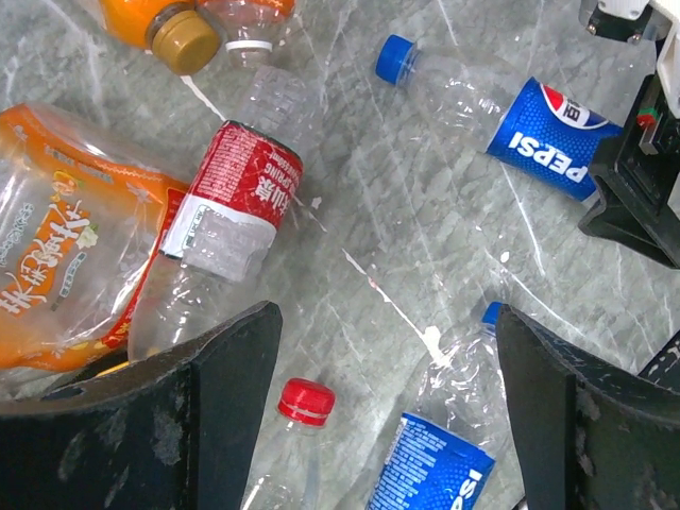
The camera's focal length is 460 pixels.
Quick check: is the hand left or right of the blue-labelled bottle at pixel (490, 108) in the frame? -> left
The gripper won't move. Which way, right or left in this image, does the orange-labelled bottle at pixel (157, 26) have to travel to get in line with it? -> right
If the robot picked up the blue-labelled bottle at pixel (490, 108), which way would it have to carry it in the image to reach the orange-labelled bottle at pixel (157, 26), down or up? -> up
